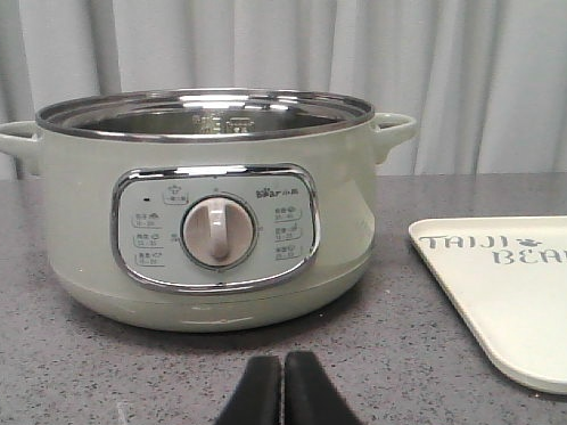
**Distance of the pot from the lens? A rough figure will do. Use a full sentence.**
Measured from the camera, the pot is 31 centimeters away.

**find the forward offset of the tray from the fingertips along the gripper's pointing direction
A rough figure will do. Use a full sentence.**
Looking down the gripper's axis, the fingertips are behind the tray by 28 centimeters.

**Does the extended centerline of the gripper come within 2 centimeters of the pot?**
Nope.

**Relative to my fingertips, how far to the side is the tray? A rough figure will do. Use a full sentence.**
Taken left-right from the claw, the tray is located 21 centimeters to the right.

